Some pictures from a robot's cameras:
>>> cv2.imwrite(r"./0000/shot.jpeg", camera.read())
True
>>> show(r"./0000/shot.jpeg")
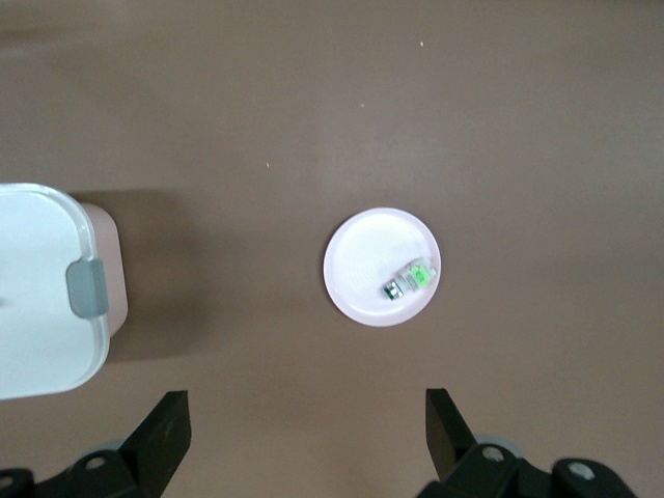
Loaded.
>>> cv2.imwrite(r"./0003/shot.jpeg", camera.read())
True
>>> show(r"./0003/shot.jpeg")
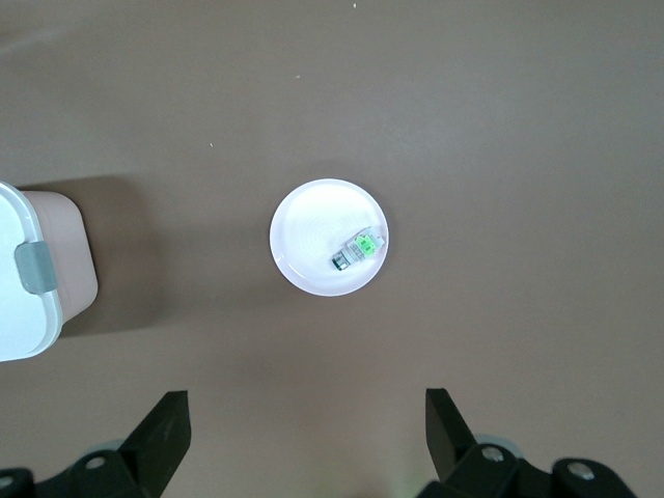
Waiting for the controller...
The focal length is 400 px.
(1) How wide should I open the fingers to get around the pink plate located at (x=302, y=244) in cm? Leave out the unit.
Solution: 18.6
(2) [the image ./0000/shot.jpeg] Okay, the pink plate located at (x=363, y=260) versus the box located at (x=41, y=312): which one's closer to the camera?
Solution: box
